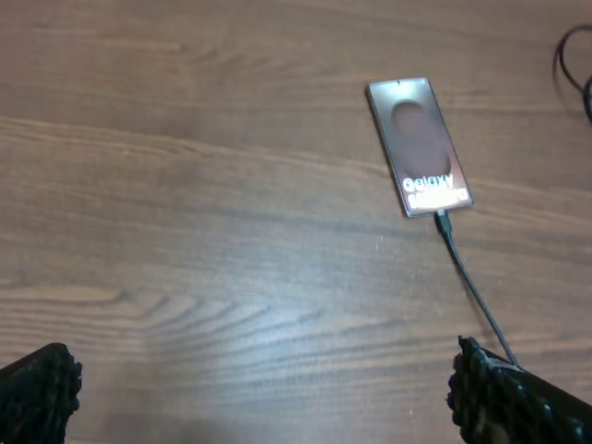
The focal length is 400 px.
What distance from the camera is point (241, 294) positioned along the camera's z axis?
14.68 inches

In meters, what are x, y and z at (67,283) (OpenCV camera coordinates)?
(-0.207, 0.055, 0.347)

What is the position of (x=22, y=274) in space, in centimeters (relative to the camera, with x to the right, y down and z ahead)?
(-24.6, 4.7, 34.2)

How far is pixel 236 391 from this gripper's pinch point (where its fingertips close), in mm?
279

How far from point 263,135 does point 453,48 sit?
28.2 centimetres

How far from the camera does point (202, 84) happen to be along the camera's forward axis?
438 millimetres

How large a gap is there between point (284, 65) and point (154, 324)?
1.041 ft

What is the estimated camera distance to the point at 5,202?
0.359 meters

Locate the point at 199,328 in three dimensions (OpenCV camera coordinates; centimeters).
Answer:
(-8.8, 9.6, 35.6)

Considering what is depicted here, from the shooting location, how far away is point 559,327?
1.383ft

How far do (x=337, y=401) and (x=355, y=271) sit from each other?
0.394 ft

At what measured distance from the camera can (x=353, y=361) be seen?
0.372 meters

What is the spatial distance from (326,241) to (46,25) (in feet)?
1.286

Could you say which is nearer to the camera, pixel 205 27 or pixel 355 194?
pixel 355 194

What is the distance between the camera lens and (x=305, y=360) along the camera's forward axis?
36.4cm

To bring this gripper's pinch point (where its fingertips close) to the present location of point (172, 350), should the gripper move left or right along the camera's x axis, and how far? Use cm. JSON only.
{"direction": "left", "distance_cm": 10.2}

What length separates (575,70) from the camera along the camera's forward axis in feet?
1.796

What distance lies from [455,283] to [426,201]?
88 millimetres

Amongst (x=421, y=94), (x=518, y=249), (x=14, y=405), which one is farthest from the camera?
(x=421, y=94)

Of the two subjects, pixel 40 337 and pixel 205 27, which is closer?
pixel 40 337

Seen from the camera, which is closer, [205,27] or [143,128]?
[143,128]

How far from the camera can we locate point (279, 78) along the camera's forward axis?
1.505 feet

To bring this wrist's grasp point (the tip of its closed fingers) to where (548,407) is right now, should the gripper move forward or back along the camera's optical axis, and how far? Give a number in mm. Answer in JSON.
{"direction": "back", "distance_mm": 27}

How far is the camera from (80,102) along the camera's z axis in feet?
1.328

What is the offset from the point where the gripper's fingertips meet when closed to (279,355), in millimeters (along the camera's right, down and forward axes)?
(-8, 87, 267)

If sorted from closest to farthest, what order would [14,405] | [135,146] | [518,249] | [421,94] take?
1. [14,405]
2. [135,146]
3. [518,249]
4. [421,94]

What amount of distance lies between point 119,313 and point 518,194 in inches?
17.29
